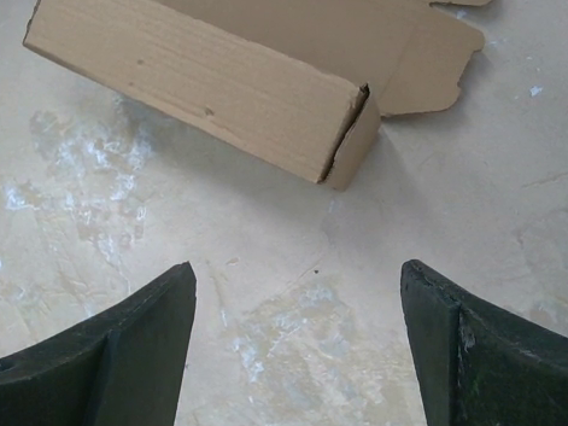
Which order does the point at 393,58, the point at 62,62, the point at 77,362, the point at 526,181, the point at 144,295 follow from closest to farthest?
1. the point at 77,362
2. the point at 144,295
3. the point at 62,62
4. the point at 526,181
5. the point at 393,58

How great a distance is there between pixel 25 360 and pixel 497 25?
1.091ft

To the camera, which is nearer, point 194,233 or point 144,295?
point 144,295

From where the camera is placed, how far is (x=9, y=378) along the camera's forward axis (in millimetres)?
61

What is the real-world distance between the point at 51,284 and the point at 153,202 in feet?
0.30

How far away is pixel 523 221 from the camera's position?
28.9 cm

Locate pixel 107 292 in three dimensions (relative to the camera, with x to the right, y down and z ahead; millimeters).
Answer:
(-118, 54, 320)

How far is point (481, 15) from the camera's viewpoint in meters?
0.31

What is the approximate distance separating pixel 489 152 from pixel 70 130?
0.29 meters

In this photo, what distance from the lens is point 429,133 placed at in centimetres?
30.6

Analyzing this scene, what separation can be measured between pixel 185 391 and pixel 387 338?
133mm

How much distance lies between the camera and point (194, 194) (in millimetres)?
322

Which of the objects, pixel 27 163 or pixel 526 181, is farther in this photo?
pixel 27 163

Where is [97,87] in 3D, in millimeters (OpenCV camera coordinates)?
(-135, -91, 346)

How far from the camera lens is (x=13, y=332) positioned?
0.33m

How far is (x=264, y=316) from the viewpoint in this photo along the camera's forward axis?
302 millimetres

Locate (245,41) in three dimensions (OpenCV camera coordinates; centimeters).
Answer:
(-1.8, -8.1, 22.5)

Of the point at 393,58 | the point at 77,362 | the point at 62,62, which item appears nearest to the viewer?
the point at 77,362

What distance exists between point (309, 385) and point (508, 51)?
9.89 inches

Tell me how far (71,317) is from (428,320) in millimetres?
276

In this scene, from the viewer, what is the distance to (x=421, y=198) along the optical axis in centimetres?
30.0

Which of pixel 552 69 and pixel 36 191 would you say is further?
pixel 36 191

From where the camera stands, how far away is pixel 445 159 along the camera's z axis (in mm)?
302
